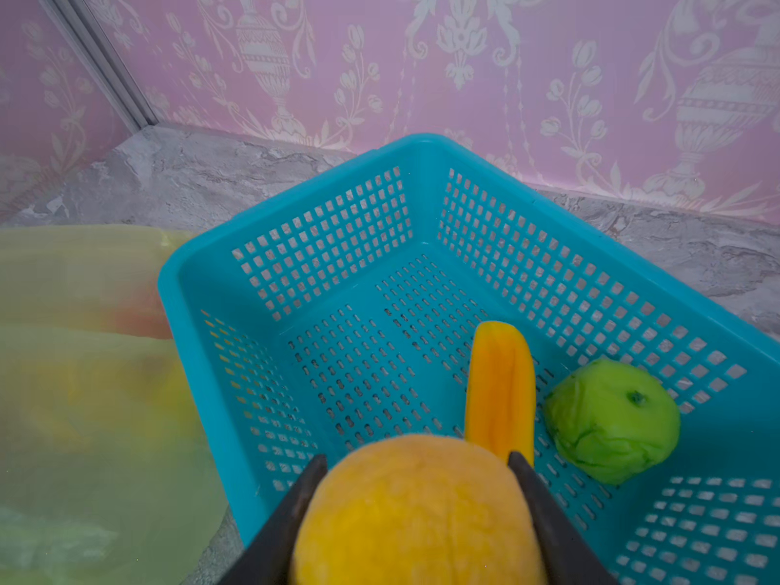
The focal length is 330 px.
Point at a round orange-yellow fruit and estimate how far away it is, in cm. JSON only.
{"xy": [414, 511], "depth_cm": 6.4}
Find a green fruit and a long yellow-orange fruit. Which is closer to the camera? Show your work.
Green fruit: pixel (612, 420), depth ~ 19.2 cm
Long yellow-orange fruit: pixel (500, 385), depth ~ 22.7 cm
Depths: 19.2 < 22.7
Answer: green fruit
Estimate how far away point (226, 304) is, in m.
0.265
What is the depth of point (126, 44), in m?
0.530
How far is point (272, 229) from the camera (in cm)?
27.2
